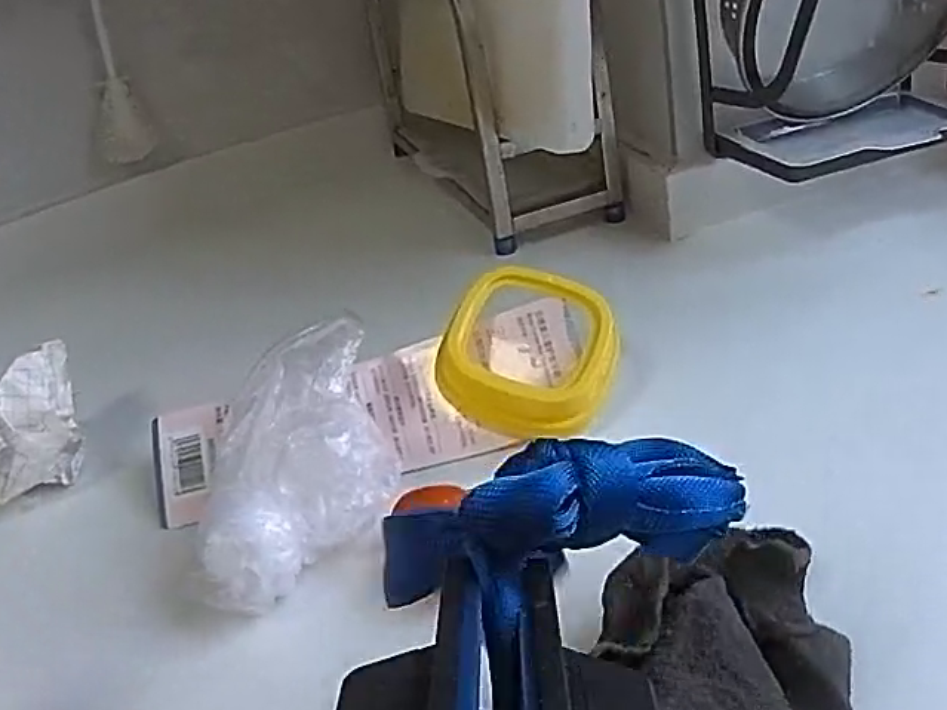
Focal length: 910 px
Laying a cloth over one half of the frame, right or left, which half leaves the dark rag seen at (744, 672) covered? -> Right.
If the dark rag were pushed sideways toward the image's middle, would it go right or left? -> Left.
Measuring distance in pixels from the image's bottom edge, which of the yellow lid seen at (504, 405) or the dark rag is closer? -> The dark rag.
